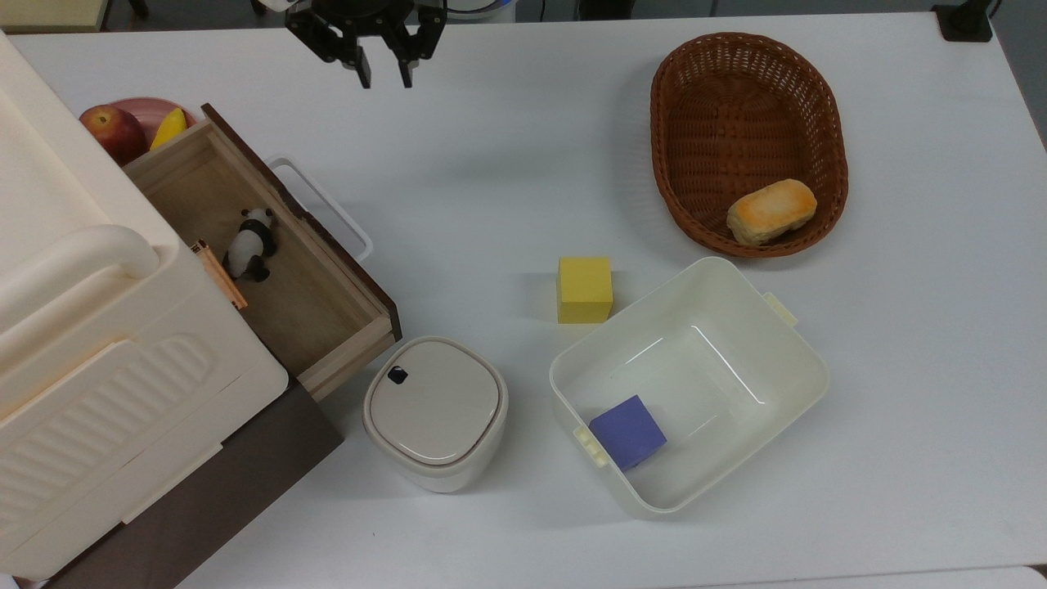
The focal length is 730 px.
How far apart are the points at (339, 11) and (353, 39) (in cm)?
6.1
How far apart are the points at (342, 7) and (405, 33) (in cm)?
10.2
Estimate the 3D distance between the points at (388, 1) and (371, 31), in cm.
5.9
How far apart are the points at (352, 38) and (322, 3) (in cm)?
6.0
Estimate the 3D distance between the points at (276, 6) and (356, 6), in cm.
7.7
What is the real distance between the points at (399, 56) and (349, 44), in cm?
4.5
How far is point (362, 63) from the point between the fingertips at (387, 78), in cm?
3.0
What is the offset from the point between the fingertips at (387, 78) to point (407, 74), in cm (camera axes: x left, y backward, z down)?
-2.3, 2.3, 0.3
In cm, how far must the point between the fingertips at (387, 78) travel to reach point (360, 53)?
3.9
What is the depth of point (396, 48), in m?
0.63
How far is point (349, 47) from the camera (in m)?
0.63
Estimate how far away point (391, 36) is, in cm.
61.7
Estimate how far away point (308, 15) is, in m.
0.61
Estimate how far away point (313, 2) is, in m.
0.59
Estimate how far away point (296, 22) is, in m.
0.61
